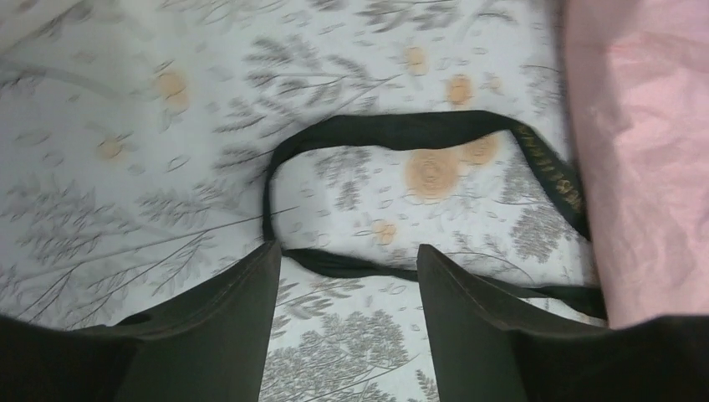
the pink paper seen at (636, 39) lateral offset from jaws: 17.8 centimeters right
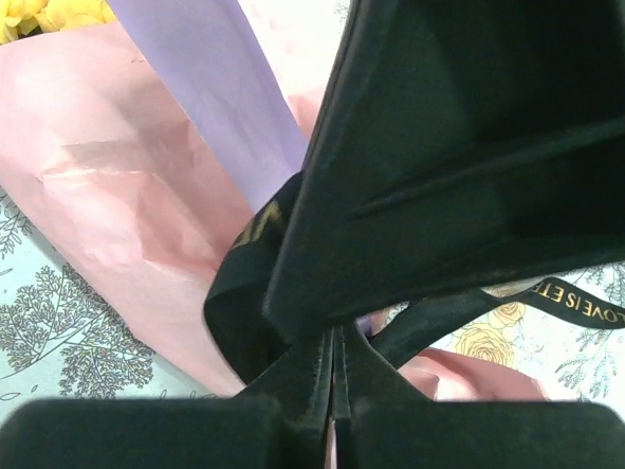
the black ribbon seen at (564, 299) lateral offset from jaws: 15.5 centimeters right
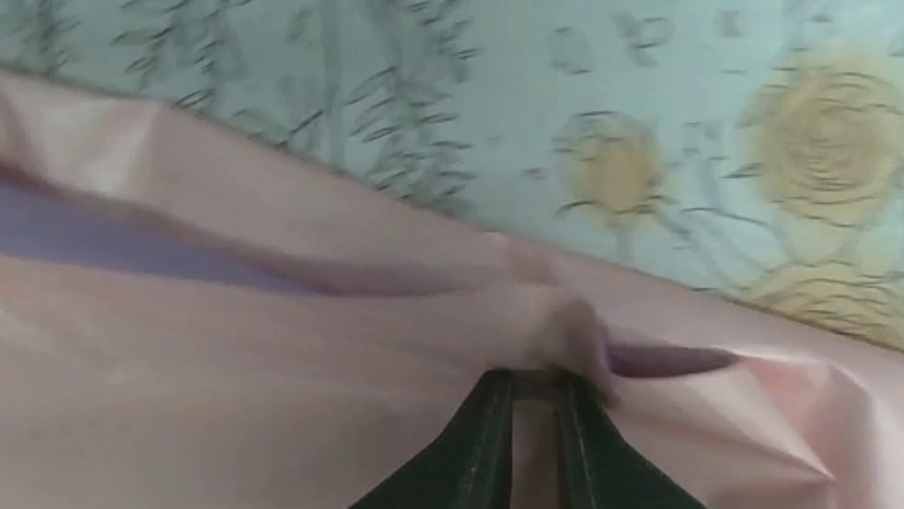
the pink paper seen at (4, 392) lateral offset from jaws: 10.8 centimeters left
